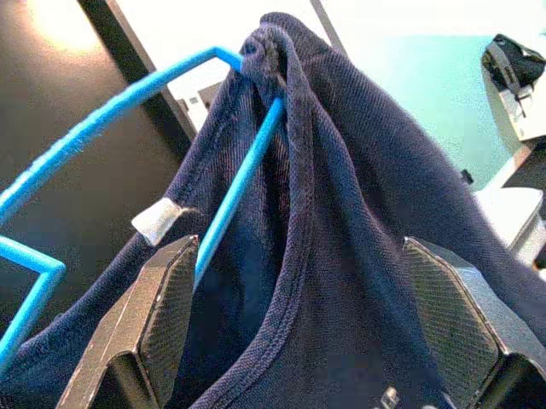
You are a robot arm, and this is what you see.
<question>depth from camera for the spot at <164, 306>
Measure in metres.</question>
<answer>That's 0.077 metres.</answer>
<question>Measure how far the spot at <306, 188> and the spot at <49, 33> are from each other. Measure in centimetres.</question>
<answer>Looks like 110.6 centimetres.</answer>
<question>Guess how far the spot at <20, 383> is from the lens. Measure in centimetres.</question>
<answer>13.3 centimetres from the camera.</answer>
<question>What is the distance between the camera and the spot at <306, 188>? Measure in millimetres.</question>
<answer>Estimated at 132 millimetres.</answer>
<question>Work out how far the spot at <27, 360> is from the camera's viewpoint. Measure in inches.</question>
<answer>Its depth is about 5.2 inches.</answer>
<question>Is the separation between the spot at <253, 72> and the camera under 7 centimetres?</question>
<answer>nope</answer>
